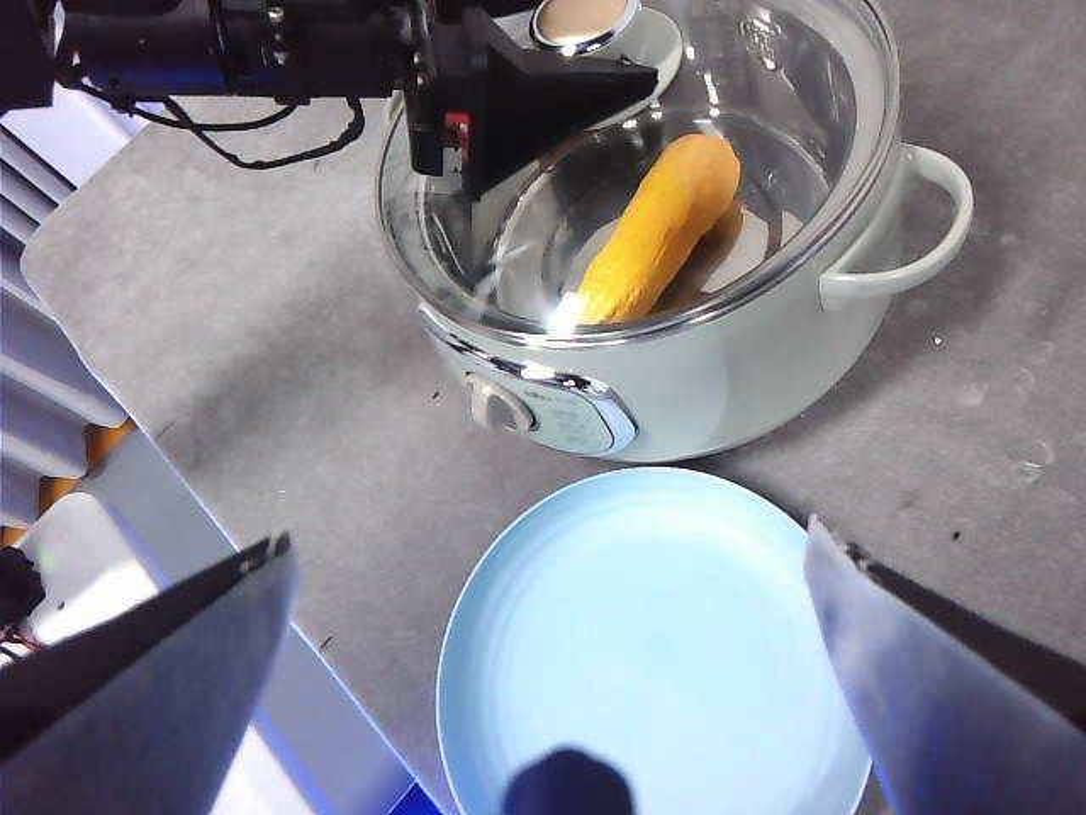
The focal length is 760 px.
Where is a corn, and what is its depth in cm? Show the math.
Location: (660, 230)
Endpoints: (617, 220), (682, 267)
Size in the image = sqrt((682 - 617)**2 + (267 - 220)**2) = 80 px
True size ~ 4.1 cm
Depth = focal length * true size / size in the image = 760 * 4.1 / 80 = 38.9 cm
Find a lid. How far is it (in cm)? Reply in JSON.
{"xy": [747, 102], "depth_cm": 41.8}
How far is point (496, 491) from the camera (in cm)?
44.0
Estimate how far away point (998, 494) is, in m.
0.35
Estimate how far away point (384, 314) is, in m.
0.53
